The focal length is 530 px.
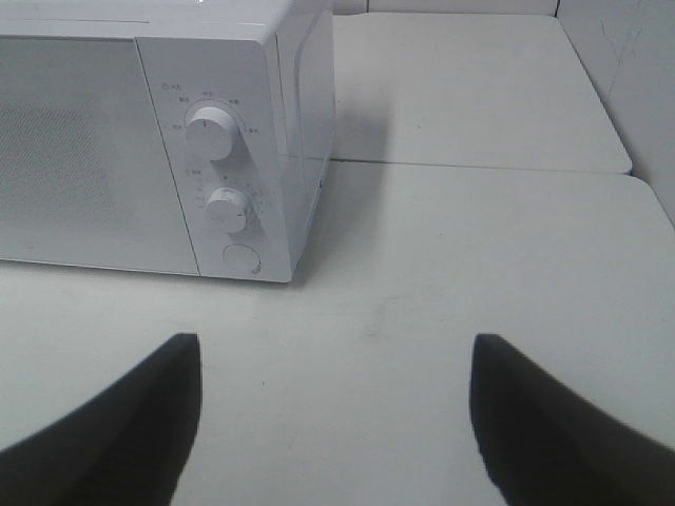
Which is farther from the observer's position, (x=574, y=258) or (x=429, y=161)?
(x=429, y=161)

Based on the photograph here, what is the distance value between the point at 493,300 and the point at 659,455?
17.56 inches

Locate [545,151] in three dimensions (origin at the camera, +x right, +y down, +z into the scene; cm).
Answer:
(27.5, -10.8, 70.2)

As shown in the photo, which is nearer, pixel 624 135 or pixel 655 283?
pixel 655 283

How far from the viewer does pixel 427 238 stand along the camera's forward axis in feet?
1.89

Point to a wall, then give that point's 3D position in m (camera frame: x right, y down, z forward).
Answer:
[632, 73], at (0.400, -0.217, 0.723)

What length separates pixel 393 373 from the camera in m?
0.45

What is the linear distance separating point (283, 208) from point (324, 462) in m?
0.20

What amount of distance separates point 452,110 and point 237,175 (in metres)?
0.46

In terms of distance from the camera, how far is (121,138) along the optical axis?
422 mm

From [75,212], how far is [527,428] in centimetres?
48.0

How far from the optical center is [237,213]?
1.423 feet

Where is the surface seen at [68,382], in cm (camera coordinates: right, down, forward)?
(-22.8, 12.6, 45.0)

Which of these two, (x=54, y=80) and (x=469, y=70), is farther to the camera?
(x=469, y=70)

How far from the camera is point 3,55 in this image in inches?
15.12

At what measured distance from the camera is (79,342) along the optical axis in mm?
480

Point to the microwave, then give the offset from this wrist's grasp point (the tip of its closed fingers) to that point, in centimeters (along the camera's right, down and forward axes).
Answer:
(158, 148), offset (-14.3, -9.9, 30.3)

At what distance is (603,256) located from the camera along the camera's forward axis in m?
0.55

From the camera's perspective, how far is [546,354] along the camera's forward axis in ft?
1.50
